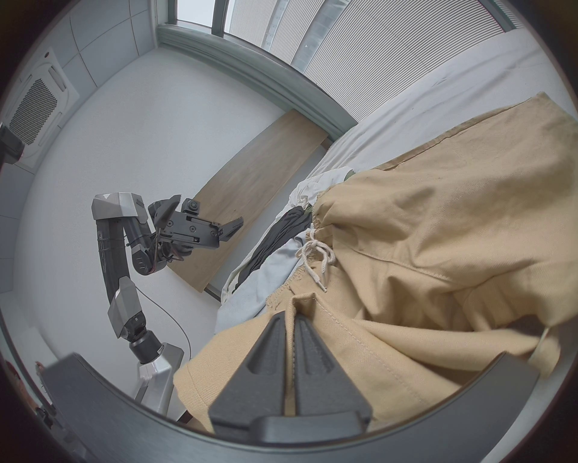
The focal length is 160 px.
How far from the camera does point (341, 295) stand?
6.73 inches

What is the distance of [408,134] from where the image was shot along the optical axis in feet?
0.818

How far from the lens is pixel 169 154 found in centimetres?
85.9

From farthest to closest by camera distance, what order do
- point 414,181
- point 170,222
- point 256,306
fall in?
point 256,306 → point 170,222 → point 414,181

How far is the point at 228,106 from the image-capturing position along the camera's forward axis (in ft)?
3.324

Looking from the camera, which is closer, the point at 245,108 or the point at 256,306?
the point at 256,306

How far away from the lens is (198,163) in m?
0.919

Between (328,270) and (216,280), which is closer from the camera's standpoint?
(328,270)

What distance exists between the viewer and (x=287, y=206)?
0.598m

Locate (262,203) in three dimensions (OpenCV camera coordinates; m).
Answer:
(-0.165, -0.180, 0.958)

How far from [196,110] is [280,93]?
685 millimetres

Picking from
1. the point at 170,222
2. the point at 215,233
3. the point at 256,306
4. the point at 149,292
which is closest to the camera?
the point at 170,222

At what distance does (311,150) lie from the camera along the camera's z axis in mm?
1119

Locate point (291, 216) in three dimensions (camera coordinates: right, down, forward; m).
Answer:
(0.009, -0.047, 0.459)

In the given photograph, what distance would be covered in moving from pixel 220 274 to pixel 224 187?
53.0cm

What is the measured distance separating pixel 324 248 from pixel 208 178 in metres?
0.977

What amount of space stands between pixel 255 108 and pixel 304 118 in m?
0.425

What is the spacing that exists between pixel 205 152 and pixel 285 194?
0.644 metres

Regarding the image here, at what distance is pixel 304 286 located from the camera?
0.230m

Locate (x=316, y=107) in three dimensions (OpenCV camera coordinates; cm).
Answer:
(21.8, -95.9, 99.1)

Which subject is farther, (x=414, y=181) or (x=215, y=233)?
(x=215, y=233)

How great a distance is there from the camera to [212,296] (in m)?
0.894

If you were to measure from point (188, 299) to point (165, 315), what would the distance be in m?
0.216
